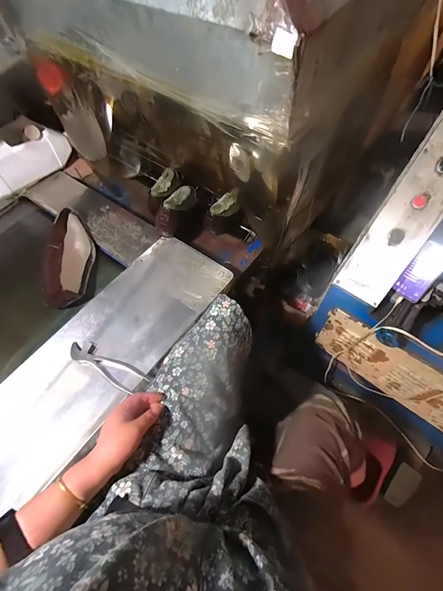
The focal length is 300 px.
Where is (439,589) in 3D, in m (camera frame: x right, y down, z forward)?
(0.732, 0.983, 1.014)

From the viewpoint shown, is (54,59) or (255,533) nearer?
(255,533)

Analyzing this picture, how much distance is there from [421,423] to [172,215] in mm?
1204

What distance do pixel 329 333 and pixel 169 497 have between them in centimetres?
76.8

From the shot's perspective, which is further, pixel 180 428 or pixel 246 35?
pixel 180 428

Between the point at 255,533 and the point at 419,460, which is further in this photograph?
the point at 419,460

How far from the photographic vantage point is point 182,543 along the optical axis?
0.275m

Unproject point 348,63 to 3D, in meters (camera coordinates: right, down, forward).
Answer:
(0.218, -0.397, 0.520)

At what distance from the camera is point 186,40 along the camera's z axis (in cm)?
47.8

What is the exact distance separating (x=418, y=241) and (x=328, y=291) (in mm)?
248

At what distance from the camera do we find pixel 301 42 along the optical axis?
385 millimetres

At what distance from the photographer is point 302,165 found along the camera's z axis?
2.084 feet

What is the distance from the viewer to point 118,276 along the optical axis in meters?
0.719

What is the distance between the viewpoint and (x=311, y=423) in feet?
2.042

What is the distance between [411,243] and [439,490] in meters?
1.033

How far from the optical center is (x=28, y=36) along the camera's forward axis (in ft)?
2.379

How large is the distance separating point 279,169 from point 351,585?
71.3cm

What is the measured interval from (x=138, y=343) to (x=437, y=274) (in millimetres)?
756

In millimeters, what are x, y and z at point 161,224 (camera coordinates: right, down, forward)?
(-149, -175, 751)

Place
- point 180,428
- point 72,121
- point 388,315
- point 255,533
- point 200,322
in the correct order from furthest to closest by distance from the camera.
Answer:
point 72,121 → point 388,315 → point 200,322 → point 180,428 → point 255,533

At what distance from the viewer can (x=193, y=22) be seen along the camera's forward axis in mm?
443

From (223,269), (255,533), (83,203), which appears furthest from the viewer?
(83,203)

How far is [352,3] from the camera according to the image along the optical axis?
0.428 metres
